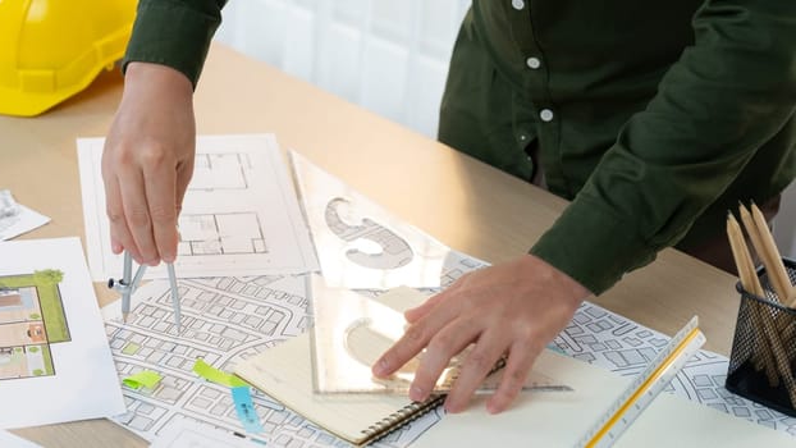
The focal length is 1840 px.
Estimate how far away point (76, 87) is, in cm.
225.5
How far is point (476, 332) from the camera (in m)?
1.67
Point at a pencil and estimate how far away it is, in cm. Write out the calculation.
Pixel: (750, 306)
Endpoints: (730, 213), (773, 385)
Size in the image = √((773 - 730)² + (385 - 213)²) = 177 px
Actual size ≈ 16.1 cm
Depth = focal length · actual size / size in the image = 1840 · 16.1 / 177 = 167.4 cm
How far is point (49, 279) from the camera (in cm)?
186.6
